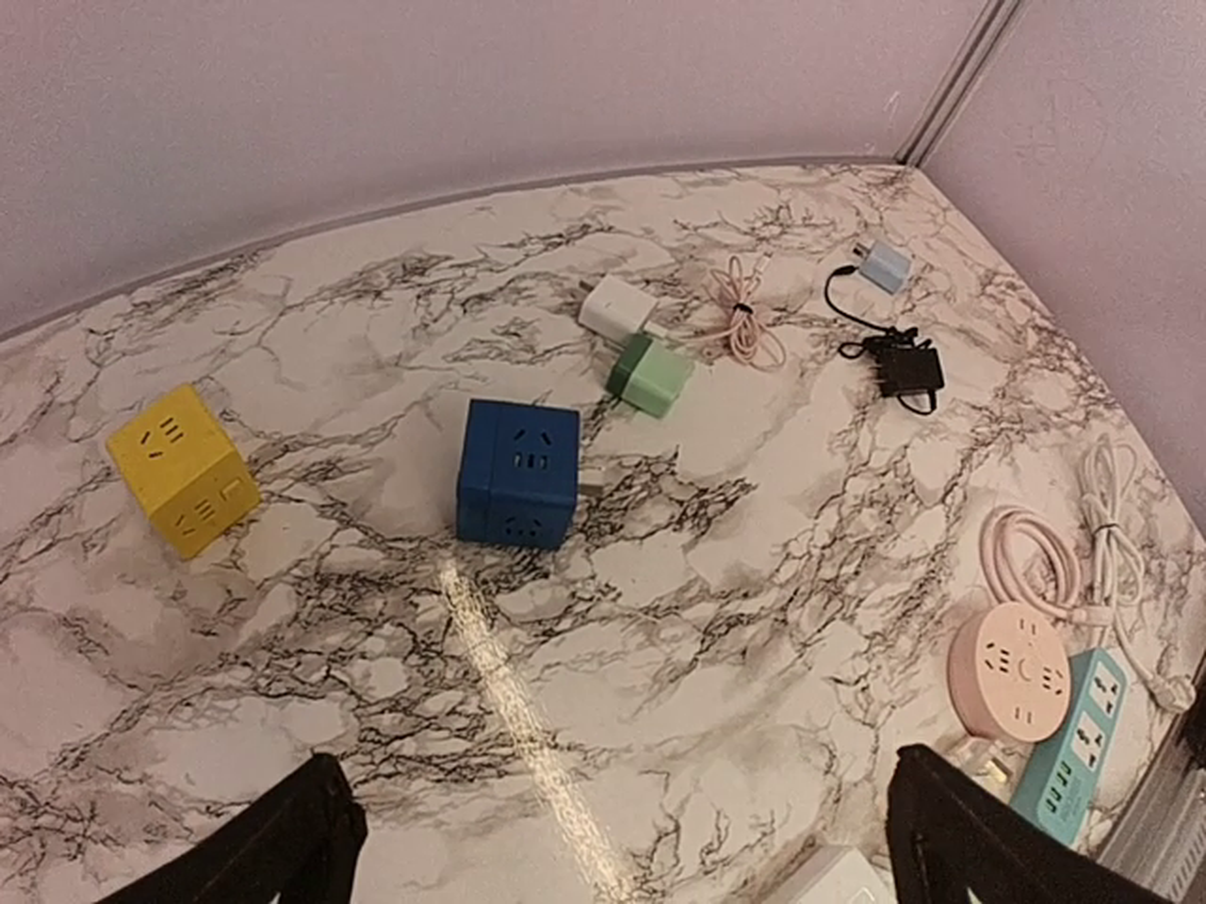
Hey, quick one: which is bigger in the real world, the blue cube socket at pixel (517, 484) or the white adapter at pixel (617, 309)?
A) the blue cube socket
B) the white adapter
A)
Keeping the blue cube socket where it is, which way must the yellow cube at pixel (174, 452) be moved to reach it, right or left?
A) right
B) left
A)
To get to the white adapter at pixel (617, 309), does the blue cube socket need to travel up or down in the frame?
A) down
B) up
B)
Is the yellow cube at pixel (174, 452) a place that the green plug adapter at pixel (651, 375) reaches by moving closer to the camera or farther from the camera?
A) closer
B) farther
A)
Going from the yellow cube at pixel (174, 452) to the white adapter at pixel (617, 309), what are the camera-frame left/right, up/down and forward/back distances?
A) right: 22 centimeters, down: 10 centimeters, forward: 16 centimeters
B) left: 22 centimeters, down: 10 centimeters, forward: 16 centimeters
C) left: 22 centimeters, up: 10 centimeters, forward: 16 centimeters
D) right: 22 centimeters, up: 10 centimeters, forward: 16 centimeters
D)
